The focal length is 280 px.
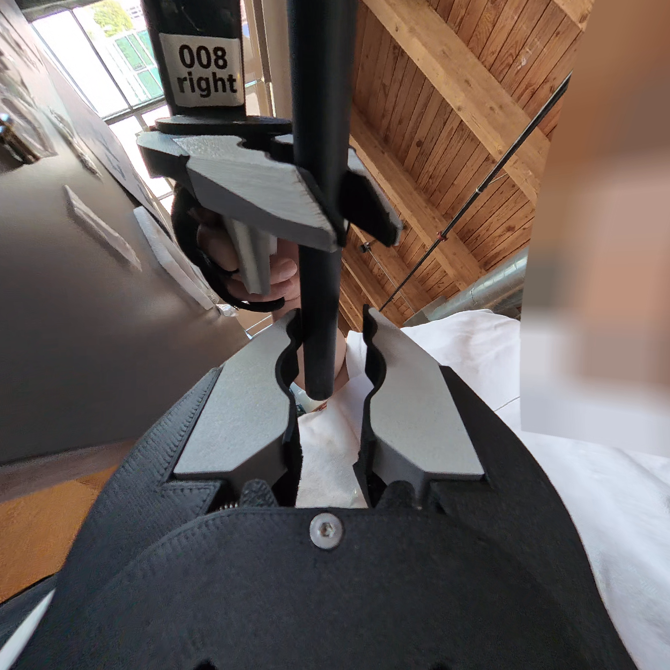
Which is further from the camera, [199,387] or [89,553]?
[199,387]

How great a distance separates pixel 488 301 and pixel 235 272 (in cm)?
256.8

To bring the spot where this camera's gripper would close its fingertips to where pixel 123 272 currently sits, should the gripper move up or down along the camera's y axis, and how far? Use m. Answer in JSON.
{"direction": "up", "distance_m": 0.031}

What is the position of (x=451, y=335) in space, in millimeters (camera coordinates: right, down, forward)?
(140, 0, 337)

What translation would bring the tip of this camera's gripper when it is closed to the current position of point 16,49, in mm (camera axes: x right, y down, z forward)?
(-343, -294, 150)

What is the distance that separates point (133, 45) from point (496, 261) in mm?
4271

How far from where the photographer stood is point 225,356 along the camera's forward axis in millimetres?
375

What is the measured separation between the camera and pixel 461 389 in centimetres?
8.5

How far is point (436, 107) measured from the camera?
8.327 feet

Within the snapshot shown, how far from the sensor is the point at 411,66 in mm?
2522

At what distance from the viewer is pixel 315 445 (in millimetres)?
268

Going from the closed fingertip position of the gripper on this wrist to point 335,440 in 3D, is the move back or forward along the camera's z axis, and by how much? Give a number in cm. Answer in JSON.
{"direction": "forward", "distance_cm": 11.7}

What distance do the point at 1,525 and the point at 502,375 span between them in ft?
4.906

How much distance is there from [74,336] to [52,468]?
0.053 m

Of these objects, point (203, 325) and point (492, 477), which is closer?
point (492, 477)

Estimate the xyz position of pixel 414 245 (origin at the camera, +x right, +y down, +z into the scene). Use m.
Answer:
(1.107, -1.249, 3.938)

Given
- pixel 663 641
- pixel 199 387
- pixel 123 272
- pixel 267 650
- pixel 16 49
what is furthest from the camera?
pixel 16 49

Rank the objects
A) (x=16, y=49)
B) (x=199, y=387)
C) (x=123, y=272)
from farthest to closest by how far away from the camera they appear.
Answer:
1. (x=16, y=49)
2. (x=123, y=272)
3. (x=199, y=387)

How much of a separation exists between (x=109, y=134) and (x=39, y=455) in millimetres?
708

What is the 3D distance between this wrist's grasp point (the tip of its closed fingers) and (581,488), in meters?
0.201

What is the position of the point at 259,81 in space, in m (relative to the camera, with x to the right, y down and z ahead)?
(-0.951, -3.201, 3.554)

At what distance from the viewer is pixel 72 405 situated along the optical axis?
0.300 feet

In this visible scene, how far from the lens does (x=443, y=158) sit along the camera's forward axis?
2765 millimetres

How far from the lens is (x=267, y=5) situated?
9.173 ft

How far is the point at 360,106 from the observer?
10.990 ft

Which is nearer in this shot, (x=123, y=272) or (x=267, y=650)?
(x=267, y=650)

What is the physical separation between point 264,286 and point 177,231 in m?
0.064
